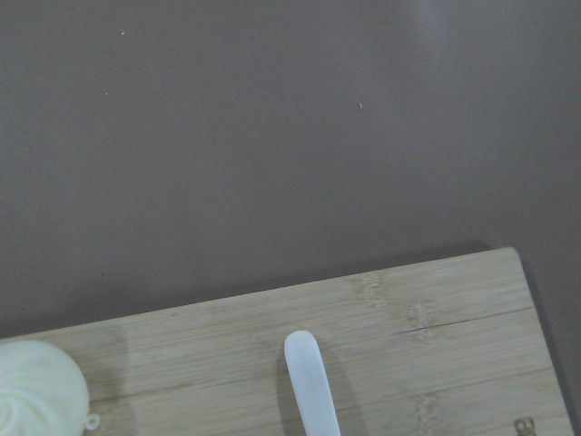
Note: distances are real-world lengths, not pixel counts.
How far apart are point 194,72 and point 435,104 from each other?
0.15m

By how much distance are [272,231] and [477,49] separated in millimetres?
182

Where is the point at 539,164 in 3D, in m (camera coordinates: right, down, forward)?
(0.154, -0.034, 0.260)

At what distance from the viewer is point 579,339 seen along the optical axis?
0.23 m

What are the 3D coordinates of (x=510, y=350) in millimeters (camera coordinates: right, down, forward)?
(115, 68, 220)

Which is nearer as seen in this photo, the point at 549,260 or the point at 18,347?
the point at 18,347

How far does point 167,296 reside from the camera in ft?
0.78

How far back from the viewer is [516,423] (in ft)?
0.69

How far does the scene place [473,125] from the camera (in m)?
0.27

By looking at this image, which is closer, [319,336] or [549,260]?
[319,336]

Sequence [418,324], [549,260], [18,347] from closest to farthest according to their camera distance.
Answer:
[18,347], [418,324], [549,260]

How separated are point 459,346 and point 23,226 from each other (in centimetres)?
25.2

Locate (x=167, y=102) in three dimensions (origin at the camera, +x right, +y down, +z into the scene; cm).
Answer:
(-7.7, -7.4, 26.5)

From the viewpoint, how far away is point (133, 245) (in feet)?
0.80

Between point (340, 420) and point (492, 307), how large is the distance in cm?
10.0

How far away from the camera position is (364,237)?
0.810 ft

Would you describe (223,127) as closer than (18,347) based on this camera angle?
No

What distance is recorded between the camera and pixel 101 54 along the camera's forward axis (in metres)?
0.27

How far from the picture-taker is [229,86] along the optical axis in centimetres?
26.8

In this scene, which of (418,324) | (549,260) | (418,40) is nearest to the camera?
(418,324)

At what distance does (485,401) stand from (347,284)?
0.09 metres

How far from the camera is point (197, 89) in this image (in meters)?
0.27

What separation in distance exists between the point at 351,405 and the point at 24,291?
18.8cm
